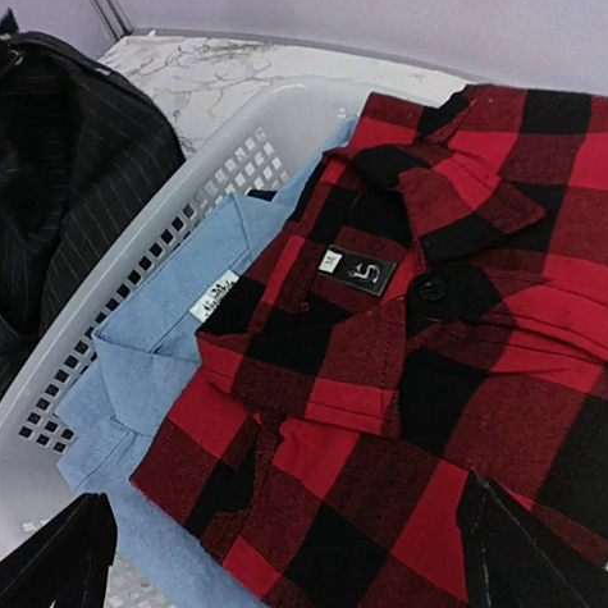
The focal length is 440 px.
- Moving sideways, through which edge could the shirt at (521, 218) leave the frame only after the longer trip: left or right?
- left
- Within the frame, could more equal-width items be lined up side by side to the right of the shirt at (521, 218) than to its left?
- no
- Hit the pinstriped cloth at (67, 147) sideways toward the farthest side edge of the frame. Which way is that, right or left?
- right
